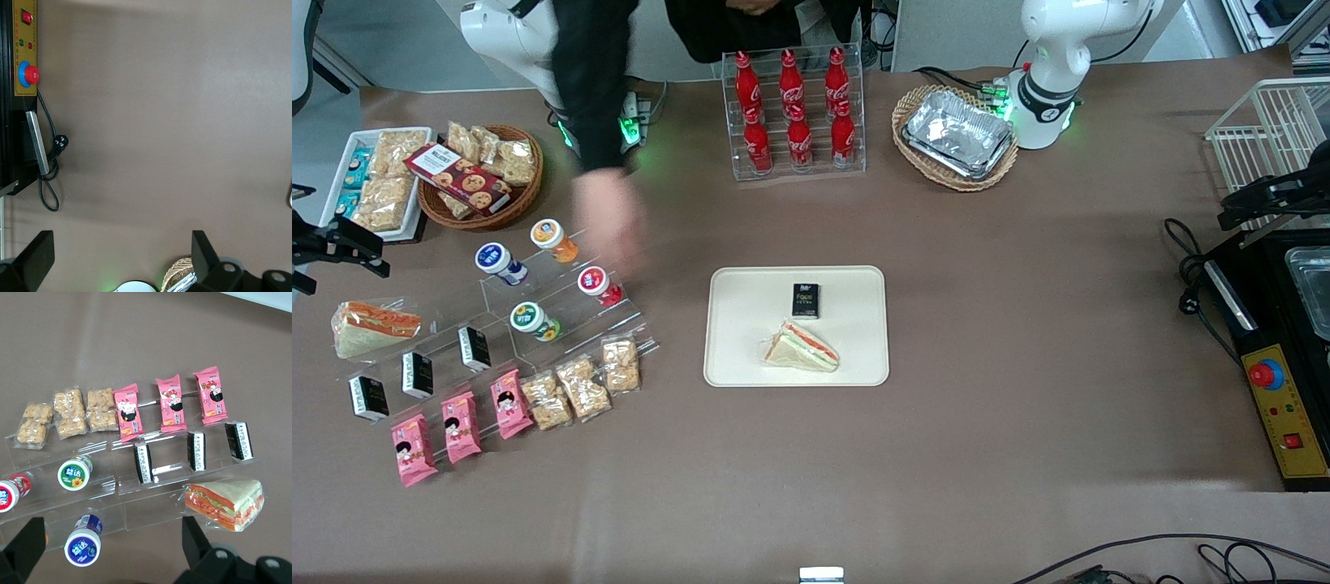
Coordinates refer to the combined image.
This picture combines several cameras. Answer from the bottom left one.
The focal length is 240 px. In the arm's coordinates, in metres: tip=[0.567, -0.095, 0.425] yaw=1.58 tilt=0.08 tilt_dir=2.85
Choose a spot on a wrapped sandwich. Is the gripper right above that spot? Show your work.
Wrapped sandwich: pixel (226, 504)
Where the gripper would land: (123, 451)
Error right in the picture ≈ 0.166 m
Error up in the picture ≈ -0.069 m
Picture right, in the arm's axes = (cos(yaw), sin(yaw)) = (cos(1.58), sin(1.58)) = (-0.009, 1.000)
Picture up, in the arm's axes = (-sin(yaw), cos(yaw)) = (-1.000, -0.009)
Move = error right * picture right + error up * picture up = 0.166 * (-0.009, 1.000) + (-0.069) * (-1.000, -0.009) = (0.068, 0.167) m
Goal = tip + move = (0.567, -0.095) + (0.068, 0.167) = (0.635, 0.072) m
Length of the move = sqrt(0.068^2 + 0.167^2) = 0.180 m
Lined up (within 0.02 m)? 0.180 >= 0.02, so no
